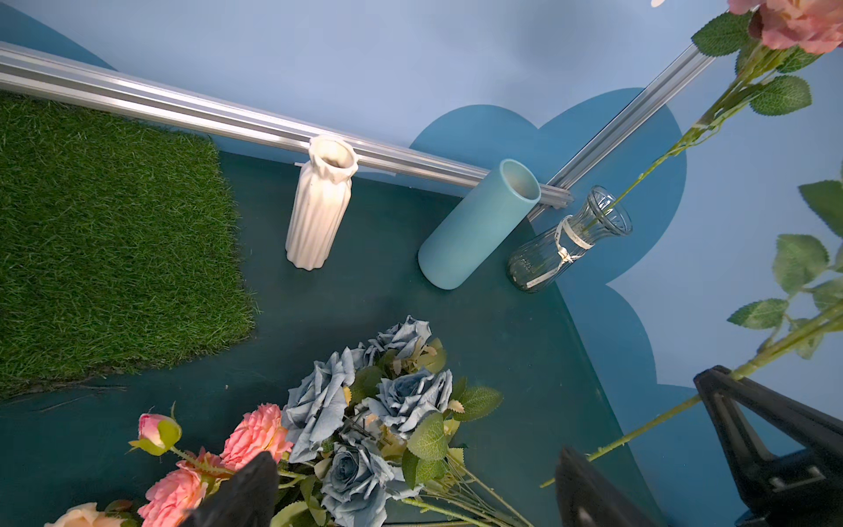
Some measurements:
Starting at the stem @ (426, 507) in the picture, which direction, left or right, leads horizontally to the pink bloom @ (259, 434)?
Answer:
left
Suppose the lens faces north horizontally: is the pink bloom @ (259, 434) more to the west or east of the image centre?
Answer:
west
If you slide a card upward over the picture from the bottom, which of the pink bloom @ (259, 434) or the white ribbed vase @ (323, 193) disappears sooner?
Answer:
the pink bloom
